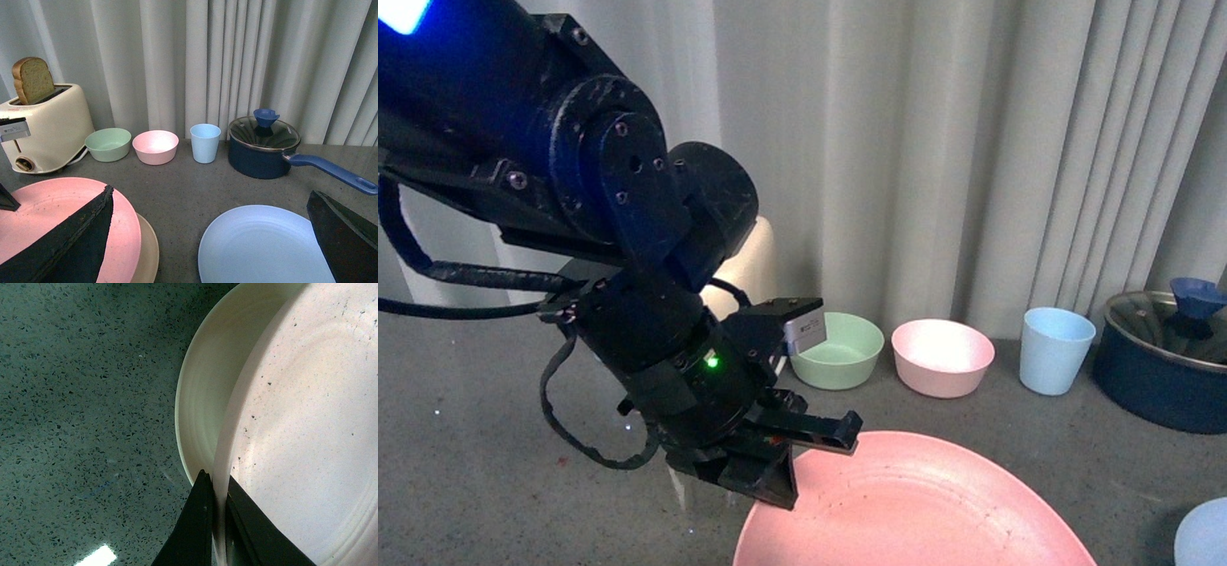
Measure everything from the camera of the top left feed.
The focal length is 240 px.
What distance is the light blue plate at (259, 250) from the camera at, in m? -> About 0.38 metres.
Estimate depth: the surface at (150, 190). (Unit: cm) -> About 50 centimetres.
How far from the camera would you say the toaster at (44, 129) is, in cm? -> About 49 centimetres.
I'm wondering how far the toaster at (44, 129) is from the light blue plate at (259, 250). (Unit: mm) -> About 477 millimetres.
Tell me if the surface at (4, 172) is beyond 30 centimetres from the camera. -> Yep.
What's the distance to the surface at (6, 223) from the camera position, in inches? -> About 14 inches.
